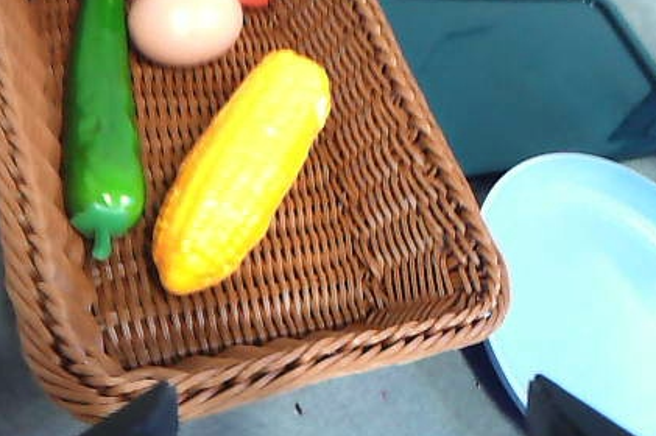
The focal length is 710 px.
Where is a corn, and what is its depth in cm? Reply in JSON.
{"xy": [242, 170], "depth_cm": 30.1}
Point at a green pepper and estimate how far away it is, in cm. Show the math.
Position in the image: (102, 105)
Edge pixels: (67, 86), (132, 83)
Size in the image = √((132 − 67)² + (86 − 83)²) = 65 px
True size ≈ 2.8 cm
Distance from the camera = focal length × true size ÷ size in the image = 710 × 2.8 ÷ 65 = 30.6 cm
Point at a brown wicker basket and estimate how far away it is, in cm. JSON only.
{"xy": [421, 276], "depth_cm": 33.8}
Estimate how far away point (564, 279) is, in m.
0.420
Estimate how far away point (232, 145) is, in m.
0.305
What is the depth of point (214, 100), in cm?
37.4
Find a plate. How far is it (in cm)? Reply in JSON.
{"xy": [624, 305], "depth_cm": 42.9}
